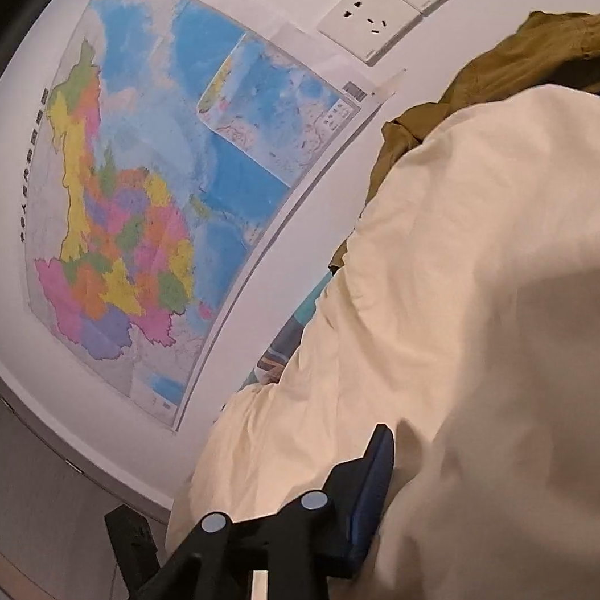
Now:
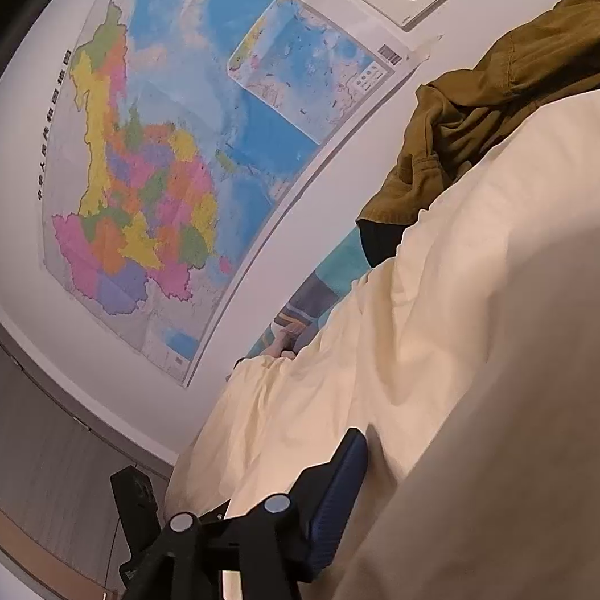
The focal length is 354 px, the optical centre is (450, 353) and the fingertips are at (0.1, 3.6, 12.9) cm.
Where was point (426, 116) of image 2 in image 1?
[392, 156]
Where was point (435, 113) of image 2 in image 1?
[400, 151]
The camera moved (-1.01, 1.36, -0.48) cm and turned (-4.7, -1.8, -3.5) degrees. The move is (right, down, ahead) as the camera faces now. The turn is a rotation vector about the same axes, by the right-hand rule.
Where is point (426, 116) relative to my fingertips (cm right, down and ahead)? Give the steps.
In image 1: (392, 156)
Lens distortion: too large to triangulate
Estimated depth ≈ 24.3 cm
Right of the camera ≈ -2.0 cm
Down from the camera ≈ -19.4 cm
Offset = (right, down, depth) - fingertips = (-2.0, -19.4, 24.3) - (0.1, 3.6, 12.9) = (-2.1, -23.0, 11.4) cm
Between the fingers? no
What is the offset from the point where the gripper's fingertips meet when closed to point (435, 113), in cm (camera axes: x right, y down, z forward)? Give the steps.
In image 1: (400, 151)
Lens distortion: too large to triangulate
Estimated depth ≈ 24.4 cm
Right of the camera ≈ -1.3 cm
Down from the camera ≈ -19.8 cm
Offset = (right, down, depth) - fingertips = (-1.3, -19.8, 24.4) - (0.1, 3.6, 12.9) = (-1.4, -23.4, 11.5) cm
Between the fingers? no
